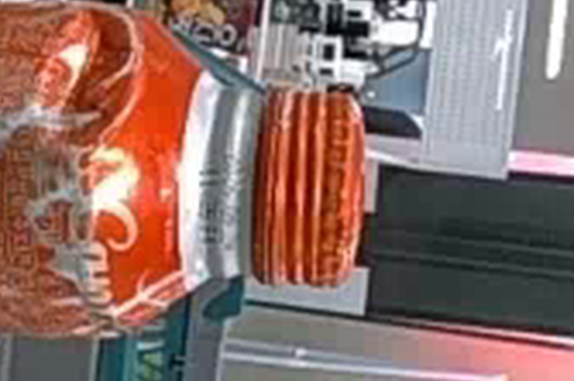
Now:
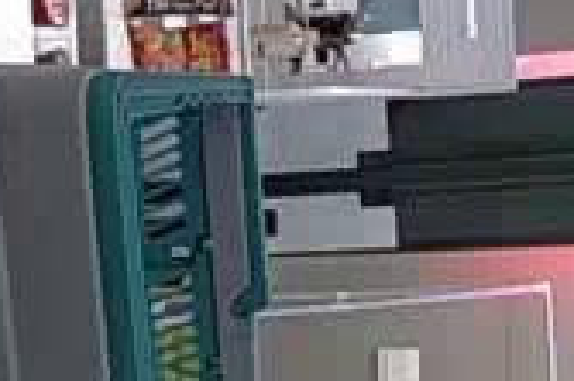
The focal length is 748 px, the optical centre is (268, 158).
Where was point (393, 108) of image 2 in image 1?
[386, 173]
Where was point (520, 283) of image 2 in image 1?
[477, 372]
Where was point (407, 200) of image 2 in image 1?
[383, 265]
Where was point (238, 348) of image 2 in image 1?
[204, 349]
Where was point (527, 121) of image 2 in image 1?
[515, 210]
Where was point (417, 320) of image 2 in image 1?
out of view
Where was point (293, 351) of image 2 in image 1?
out of view
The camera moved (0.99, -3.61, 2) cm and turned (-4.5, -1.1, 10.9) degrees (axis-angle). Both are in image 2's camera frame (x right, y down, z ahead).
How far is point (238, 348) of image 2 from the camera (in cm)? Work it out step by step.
Same point in image 1: (204, 349)
Lens distortion: small
Without the rotation = (204, 349) rotated by (4.5, 1.1, -10.9) degrees = (250, 295)
Disparity in y = 295 − 348 = -53 px
Pixels from centre = 295 − 158 = 137 px
Depth = (focal length × move down − pixels from centre × move ahead) ÷ disparity = (748 × (-3.61) − 137 × 2) ÷ (-53) = (-2700.28 − 274) ÷ (-53) = -2974.28 ÷ (-53) = 56.1 cm
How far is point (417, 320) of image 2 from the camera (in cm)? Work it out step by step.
Same point in image 1: out of view, so can't triangulate
Estimated depth ≈ 225.0 cm
